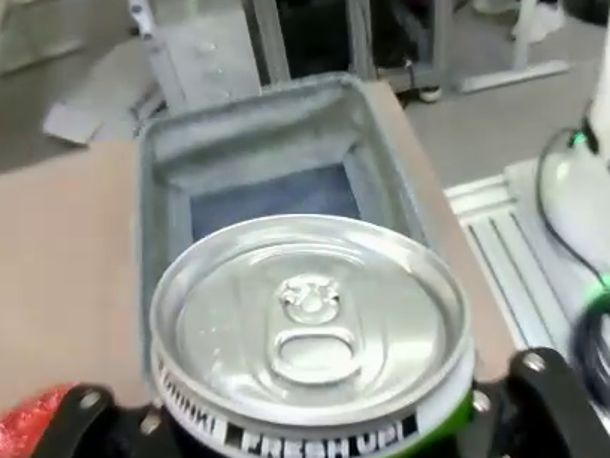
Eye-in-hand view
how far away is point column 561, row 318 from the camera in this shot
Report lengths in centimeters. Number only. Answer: 56.0
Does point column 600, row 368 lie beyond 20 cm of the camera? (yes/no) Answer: yes
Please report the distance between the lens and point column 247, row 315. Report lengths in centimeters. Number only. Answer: 10.5
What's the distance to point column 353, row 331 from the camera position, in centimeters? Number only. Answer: 10.1
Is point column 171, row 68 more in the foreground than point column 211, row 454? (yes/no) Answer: no
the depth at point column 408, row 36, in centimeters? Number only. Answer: 171.3
